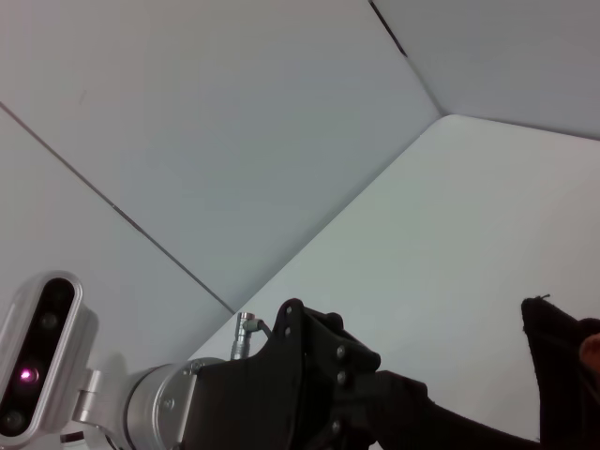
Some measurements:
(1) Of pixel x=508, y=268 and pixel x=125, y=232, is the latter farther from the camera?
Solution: yes
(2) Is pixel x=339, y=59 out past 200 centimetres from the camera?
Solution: no
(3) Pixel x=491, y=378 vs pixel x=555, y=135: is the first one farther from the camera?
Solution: no
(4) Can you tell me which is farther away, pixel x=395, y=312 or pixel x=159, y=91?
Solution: pixel x=159, y=91
